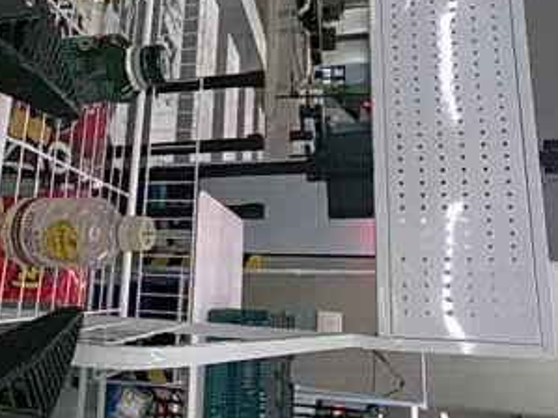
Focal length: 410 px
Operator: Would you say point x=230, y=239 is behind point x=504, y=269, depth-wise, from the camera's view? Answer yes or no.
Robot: Yes
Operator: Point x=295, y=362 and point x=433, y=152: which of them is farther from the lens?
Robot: Point x=295, y=362
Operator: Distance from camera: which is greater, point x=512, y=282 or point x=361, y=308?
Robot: Point x=361, y=308
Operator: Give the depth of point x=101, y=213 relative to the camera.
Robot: 33.3 centimetres
